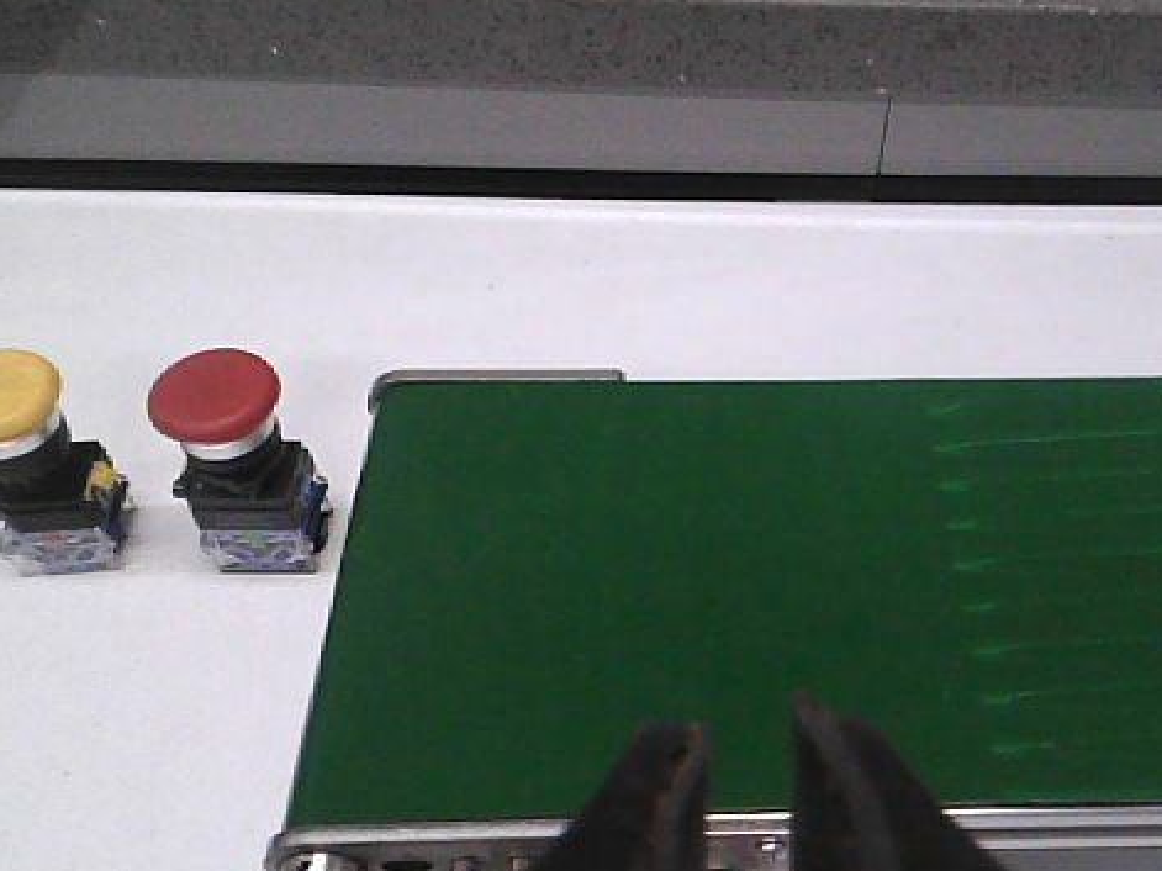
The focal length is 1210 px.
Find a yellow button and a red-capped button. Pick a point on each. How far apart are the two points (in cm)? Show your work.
Yellow button: pixel (6, 388), depth ≈ 36.8 cm
Red-capped button: pixel (213, 398), depth ≈ 36.8 cm
Offset in the image plane ≈ 6.2 cm
Depth offset = 36.8 − 36.8 = 0.0 cm
Distance = √(offset in the image plane² + depth offset²) = √(6.2² + 0.0²) = 6.2 cm
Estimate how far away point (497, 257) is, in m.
0.527
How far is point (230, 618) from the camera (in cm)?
40.7
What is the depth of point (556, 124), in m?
0.535
